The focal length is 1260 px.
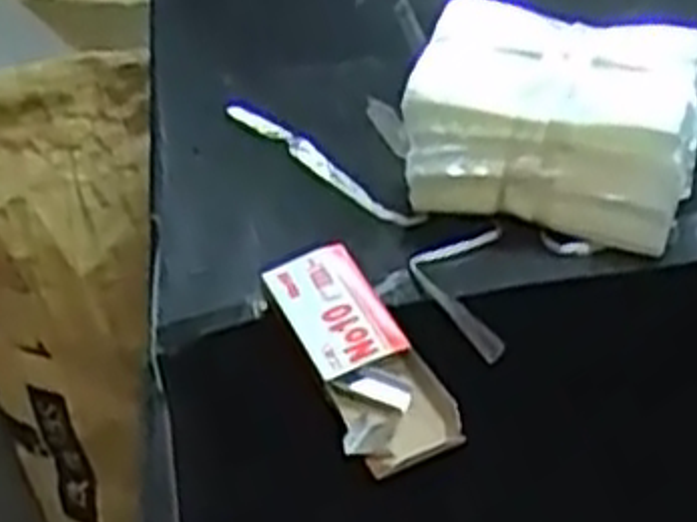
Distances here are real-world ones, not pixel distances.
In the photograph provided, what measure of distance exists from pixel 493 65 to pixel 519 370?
11.5 cm

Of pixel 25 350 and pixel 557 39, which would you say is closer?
pixel 557 39

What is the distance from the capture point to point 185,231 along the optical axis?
45.1 centimetres

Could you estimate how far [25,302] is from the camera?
3.119 feet

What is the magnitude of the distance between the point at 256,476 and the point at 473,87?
154 millimetres

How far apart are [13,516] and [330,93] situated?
83.2cm

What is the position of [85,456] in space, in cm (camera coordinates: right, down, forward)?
(-20.1, 15.0, 99.8)

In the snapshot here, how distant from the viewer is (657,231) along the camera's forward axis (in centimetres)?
41.9

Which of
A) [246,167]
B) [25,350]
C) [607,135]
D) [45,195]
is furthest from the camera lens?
[25,350]

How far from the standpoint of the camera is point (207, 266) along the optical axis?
1.433 ft

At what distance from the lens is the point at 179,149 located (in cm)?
48.4

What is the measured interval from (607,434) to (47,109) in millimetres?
581

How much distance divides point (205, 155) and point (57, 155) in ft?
1.336

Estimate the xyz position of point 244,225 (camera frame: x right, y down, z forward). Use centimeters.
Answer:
(-3.6, -1.2, 44.8)

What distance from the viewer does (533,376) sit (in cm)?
37.4

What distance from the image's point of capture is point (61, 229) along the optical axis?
881mm

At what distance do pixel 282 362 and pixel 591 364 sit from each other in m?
0.095

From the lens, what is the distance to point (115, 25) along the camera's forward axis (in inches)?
40.94

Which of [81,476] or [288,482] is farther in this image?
[81,476]

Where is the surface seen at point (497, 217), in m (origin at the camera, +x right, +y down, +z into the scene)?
(0.052, -0.015, 0.437)

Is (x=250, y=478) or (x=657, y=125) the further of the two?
(x=657, y=125)

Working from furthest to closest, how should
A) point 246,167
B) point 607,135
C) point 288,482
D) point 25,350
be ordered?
point 25,350
point 246,167
point 607,135
point 288,482

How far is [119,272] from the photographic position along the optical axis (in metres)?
0.890
